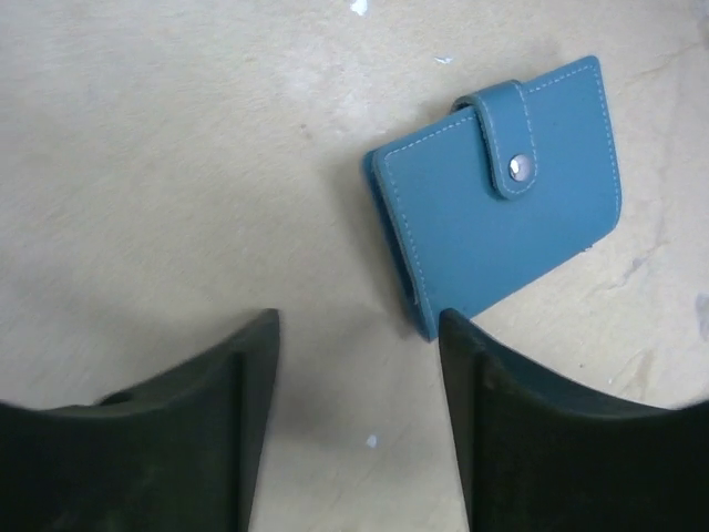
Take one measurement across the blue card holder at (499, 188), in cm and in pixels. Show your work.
Real span ≈ 7.6 cm
Opposite edges: (454, 103), (551, 269)
Apparent span = sqrt((551 - 454)^2 + (269 - 103)^2) = 192 px
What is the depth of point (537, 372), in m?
0.090
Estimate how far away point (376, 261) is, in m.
0.164
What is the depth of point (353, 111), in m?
0.149
